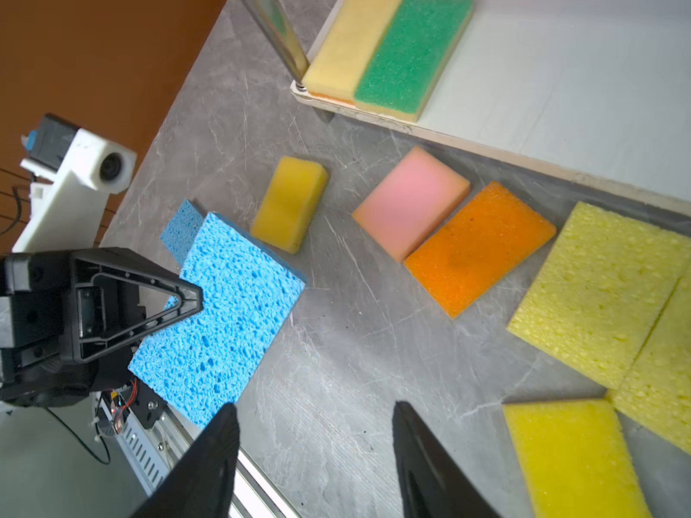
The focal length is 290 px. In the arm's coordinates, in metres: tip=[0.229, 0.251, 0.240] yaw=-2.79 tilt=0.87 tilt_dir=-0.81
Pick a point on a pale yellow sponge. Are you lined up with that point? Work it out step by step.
Pale yellow sponge: at (599, 292)
Spot straight below the gripper: (407, 370)
Offset right in the picture ≈ 0.155 m
Offset up in the picture ≈ 0.058 m
Picture right, in the arm's axes = (cos(yaw), sin(yaw)) = (cos(-2.79), sin(-2.79)) = (-0.939, -0.344)
Picture up, in the arm's axes = (-sin(yaw), cos(yaw)) = (0.344, -0.939)
Move = offset right · picture right + offset up · picture up = 0.155 · (-0.939, -0.344) + 0.058 · (0.344, -0.939) = (-0.126, -0.108) m
Goal = tip + move = (0.229, 0.251) + (-0.126, -0.108) = (0.103, 0.143) m
Length of the move = √((-0.126)² + (-0.108)²) = 0.166 m
Lined up (within 0.02 m)? 0.166 ≥ 0.02, so no
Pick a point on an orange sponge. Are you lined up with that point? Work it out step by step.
Orange sponge: at (496, 231)
Spot straight below the gripper: (407, 370)
Offset right in the picture ≈ 0.093 m
Offset up in the picture ≈ 0.115 m
Picture right, in the arm's axes = (cos(yaw), sin(yaw)) = (cos(-2.79), sin(-2.79)) = (-0.939, -0.344)
Picture up, in the arm's axes = (-sin(yaw), cos(yaw)) = (0.344, -0.939)
Move = offset right · picture right + offset up · picture up = 0.093 · (-0.939, -0.344) + 0.115 · (0.344, -0.939) = (-0.048, -0.140) m
Goal = tip + move = (0.229, 0.251) + (-0.048, -0.140) = (0.181, 0.111) m
Length of the move = √((-0.048)² + (-0.140)²) = 0.148 m
Lined up (within 0.02 m)? 0.148 ≥ 0.02, so no
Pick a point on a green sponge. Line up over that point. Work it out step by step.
Green sponge: at (426, 27)
Spot straight below the gripper: (407, 370)
Offset right in the picture ≈ 0.059 m
Offset up in the picture ≈ 0.292 m
Picture right, in the arm's axes = (cos(yaw), sin(yaw)) = (cos(-2.79), sin(-2.79)) = (-0.939, -0.344)
Picture up, in the arm's axes = (-sin(yaw), cos(yaw)) = (0.344, -0.939)
Move = offset right · picture right + offset up · picture up = 0.059 · (-0.939, -0.344) + 0.292 · (0.344, -0.939) = (0.045, -0.294) m
Goal = tip + move = (0.229, 0.251) + (0.045, -0.294) = (0.274, -0.043) m
Length of the move = √(0.045² + (-0.294)²) = 0.297 m
Lined up before the move (within 0.02 m)? 0.297 ≥ 0.02, so no
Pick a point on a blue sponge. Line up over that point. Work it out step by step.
Blue sponge: at (196, 362)
Spot straight below the gripper: (407, 370)
Offset right in the picture ≈ -0.112 m
Offset up in the picture ≈ 0.012 m
Picture right, in the arm's axes = (cos(yaw), sin(yaw)) = (cos(-2.79), sin(-2.79)) = (-0.939, -0.344)
Picture up, in the arm's axes = (-sin(yaw), cos(yaw)) = (0.344, -0.939)
Move = offset right · picture right + offset up · picture up = -0.112 · (-0.939, -0.344) + 0.012 · (0.344, -0.939) = (0.109, 0.027) m
Goal = tip + move = (0.229, 0.251) + (0.109, 0.027) = (0.338, 0.278) m
Length of the move = √(0.109² + 0.027²) = 0.112 m
Lined up before the move (within 0.02 m)? 0.112 ≥ 0.02, so no
